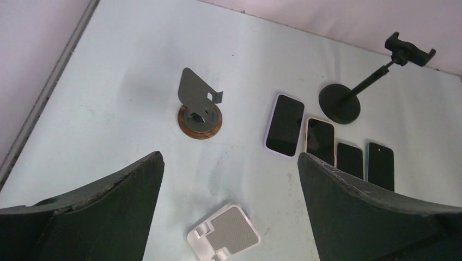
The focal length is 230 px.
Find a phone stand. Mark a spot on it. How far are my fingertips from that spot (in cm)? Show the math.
Where the fingertips would meet: pixel (228, 158), depth ≈ 14.9 cm
Phone stand: pixel (339, 101), depth ≈ 59.0 cm
Forward = object depth - fingertip depth = 59.0 - 14.9 = 44.1 cm
Right of the fingertips ≈ 27.1 cm
Down from the fingertips ≈ -9.1 cm
Distance = √(forward² + right² + down²) = √(44.1² + 27.1² + (-9.1)²) = 52.6 cm
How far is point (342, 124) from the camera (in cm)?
58.4
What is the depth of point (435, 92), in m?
0.716
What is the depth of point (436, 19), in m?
0.613
